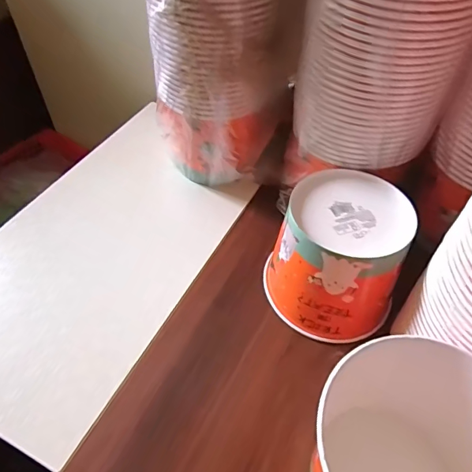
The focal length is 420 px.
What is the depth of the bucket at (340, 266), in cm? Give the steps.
Edge pixels: (365, 172), (309, 337)
Physical span ≈ 20.2 cm
Span in pixels = √((365 − 309)² + (337 − 172)²) = 174 px
Depth = focal length × physical span ÷ span in pixels = 420 × 20.2 ÷ 174 = 48.8 cm
